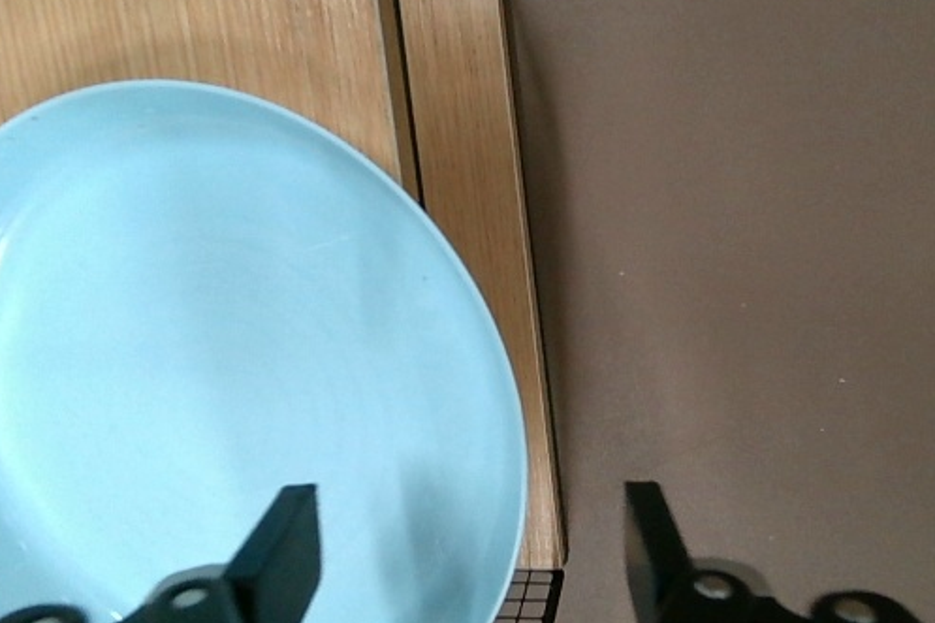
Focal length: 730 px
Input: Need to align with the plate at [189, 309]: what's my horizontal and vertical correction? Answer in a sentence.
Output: Before approaching the plate, the arm must first move 0.076 m left and 0.039 m up.
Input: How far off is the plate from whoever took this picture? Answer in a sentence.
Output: The plate has a depth from the camera of 0.191 m.
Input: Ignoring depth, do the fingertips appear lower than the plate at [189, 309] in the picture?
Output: Yes.
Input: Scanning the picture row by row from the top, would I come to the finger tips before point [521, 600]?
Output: Yes.
